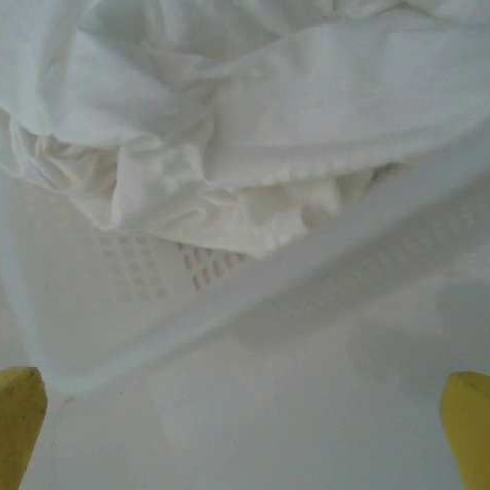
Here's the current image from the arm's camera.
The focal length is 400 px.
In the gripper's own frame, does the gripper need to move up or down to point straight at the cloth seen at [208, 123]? You'd move up.
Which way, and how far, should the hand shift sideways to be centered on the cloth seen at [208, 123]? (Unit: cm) About 1.7 centimetres left.
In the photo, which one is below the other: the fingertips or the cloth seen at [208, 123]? In the photo, the fingertips are below the cloth seen at [208, 123].
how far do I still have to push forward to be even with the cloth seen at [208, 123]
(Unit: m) 0.141 metres ahead.
